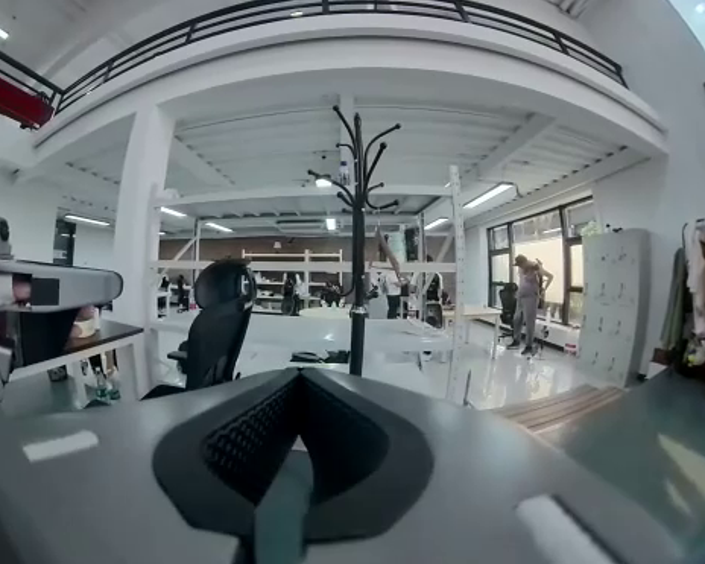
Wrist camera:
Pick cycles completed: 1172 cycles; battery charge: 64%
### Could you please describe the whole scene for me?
This is a bright indoor workspace with white walls, a railed upper level and white metal shelving. A black coat stand and a black office chair are near the middle, and a person stands by the windows on the right. A dark gripper-like part reaches in from the bottom over a grey surface.

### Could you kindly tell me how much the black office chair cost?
I'm sorry, but the photo can't tell me what the chair cost.

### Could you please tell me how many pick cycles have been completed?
1172 cycles

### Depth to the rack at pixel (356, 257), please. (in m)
0.82m

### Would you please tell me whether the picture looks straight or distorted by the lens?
It looks distorted, with straight edges bending as they do through a wide-angle lens.

